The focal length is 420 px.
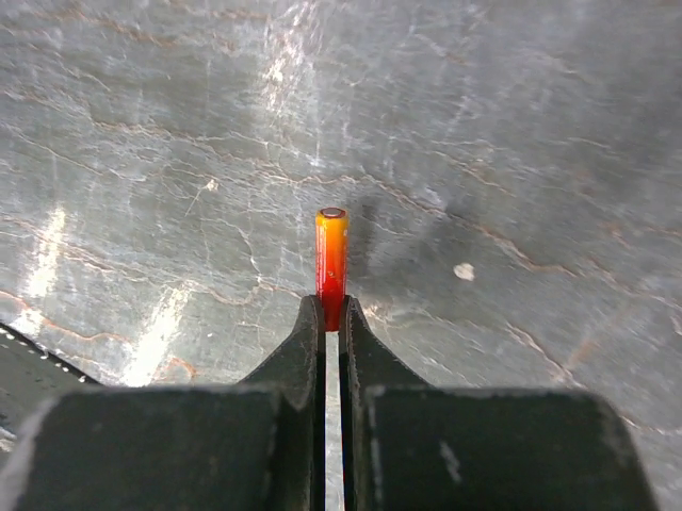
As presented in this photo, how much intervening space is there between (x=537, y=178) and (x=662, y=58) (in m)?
0.045

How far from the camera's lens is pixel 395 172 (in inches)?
5.57

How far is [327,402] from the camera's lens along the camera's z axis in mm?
182

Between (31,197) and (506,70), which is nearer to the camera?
(506,70)

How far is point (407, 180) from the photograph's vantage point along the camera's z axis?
0.142 metres

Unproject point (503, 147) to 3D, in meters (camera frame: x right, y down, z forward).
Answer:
(0.052, -0.035, 0.132)

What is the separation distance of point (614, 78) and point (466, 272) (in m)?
0.073

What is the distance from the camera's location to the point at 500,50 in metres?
0.123

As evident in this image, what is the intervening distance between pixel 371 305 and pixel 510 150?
0.073 metres

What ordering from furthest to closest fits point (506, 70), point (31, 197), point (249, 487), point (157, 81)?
1. point (31, 197)
2. point (157, 81)
3. point (506, 70)
4. point (249, 487)

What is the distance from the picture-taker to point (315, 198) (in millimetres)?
150

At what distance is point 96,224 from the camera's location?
0.171 metres

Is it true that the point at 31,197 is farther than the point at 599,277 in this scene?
Yes

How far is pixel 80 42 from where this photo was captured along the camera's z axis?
0.145m

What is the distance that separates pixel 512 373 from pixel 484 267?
0.046 m

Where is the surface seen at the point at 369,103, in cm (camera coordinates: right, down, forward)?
(1.0, -5.0, 13.5)

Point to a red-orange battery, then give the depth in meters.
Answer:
(329, 249), 0.132 meters

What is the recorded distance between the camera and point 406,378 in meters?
0.080
